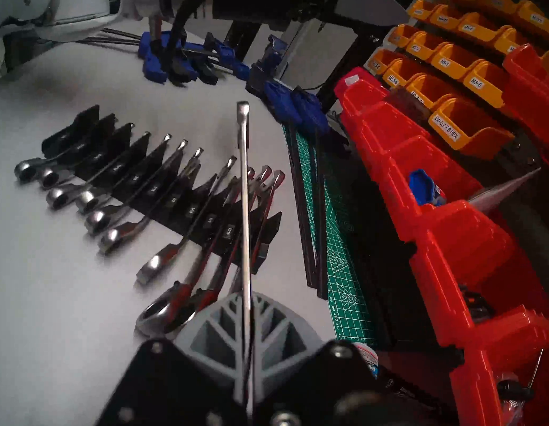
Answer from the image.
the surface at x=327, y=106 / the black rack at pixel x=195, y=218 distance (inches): 19.8
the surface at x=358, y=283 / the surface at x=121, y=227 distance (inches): 10.7
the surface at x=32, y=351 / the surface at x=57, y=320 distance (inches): 0.9
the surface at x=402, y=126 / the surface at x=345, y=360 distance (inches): 14.8
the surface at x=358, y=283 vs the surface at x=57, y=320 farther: surface at x=358, y=283
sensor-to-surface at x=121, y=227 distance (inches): 6.8
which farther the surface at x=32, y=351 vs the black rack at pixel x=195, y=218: black rack at pixel x=195, y=218
